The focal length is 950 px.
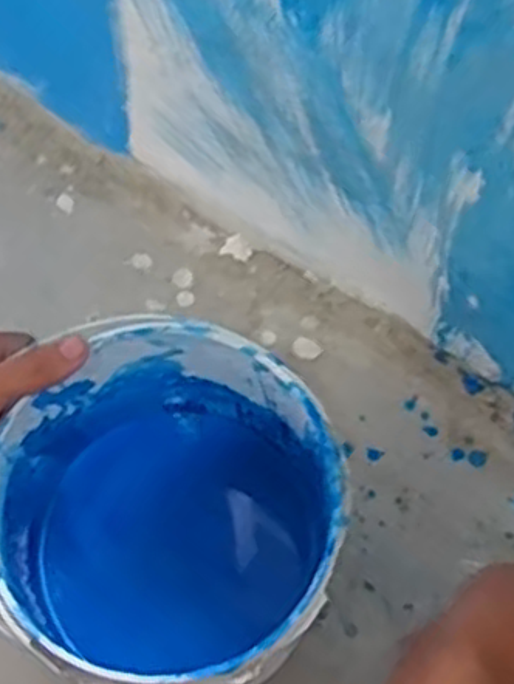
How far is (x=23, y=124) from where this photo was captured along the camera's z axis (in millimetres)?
788

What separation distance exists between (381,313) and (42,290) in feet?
0.85

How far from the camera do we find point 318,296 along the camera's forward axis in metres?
0.72

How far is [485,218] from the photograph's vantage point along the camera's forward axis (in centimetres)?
54.8

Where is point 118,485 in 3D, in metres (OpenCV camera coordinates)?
(-0.090, 0.092, 0.618)

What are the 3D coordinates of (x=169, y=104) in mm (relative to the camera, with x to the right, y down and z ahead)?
(-60, -164, 643)

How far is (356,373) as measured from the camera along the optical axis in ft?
2.31

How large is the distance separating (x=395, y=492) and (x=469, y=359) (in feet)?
0.35

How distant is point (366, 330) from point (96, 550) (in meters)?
0.25

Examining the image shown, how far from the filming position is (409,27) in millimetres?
461

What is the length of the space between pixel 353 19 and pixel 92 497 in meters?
0.34

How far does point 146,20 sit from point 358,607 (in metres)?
0.40

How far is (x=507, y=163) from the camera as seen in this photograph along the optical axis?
1.650 ft

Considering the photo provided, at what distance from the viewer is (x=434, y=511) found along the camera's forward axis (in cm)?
66.3

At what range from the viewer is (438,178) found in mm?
547

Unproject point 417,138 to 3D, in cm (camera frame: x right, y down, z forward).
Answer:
(8.9, -11.4, 52.9)

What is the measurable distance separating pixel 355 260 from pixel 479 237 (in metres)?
0.12

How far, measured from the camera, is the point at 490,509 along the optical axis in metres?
0.67
